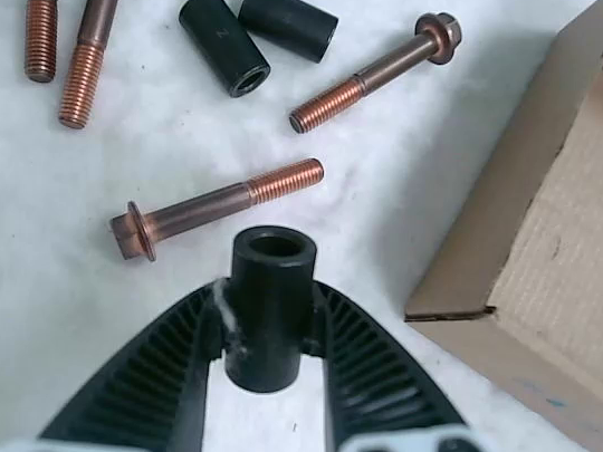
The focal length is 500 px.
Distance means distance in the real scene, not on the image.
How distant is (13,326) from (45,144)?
0.062m

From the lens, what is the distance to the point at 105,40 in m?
0.178

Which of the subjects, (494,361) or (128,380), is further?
(494,361)

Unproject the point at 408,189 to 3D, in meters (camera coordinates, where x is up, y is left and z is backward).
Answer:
(0.014, -0.041, -0.197)

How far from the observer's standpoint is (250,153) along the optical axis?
187 millimetres

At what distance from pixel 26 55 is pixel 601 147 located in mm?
227

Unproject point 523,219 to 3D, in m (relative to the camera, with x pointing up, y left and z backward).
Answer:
(0.002, -0.065, -0.150)

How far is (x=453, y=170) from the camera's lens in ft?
0.666

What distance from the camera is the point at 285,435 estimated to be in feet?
0.548

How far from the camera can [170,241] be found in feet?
0.571

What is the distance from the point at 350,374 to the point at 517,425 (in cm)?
11.9

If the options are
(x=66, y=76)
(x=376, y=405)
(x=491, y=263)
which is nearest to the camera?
(x=376, y=405)

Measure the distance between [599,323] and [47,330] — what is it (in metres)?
0.201

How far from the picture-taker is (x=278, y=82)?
0.643 ft

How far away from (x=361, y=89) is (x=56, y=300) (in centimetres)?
13.0

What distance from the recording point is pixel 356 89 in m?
0.189

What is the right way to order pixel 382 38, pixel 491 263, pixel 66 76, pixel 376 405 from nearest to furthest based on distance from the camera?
pixel 376 405
pixel 491 263
pixel 66 76
pixel 382 38

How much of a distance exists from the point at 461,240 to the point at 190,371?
0.375ft

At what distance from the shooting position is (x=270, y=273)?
0.371ft

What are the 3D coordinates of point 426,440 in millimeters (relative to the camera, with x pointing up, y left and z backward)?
(-35, -20, -81)

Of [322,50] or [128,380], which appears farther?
[322,50]

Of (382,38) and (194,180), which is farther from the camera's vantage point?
(382,38)

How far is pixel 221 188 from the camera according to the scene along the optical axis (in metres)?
0.175
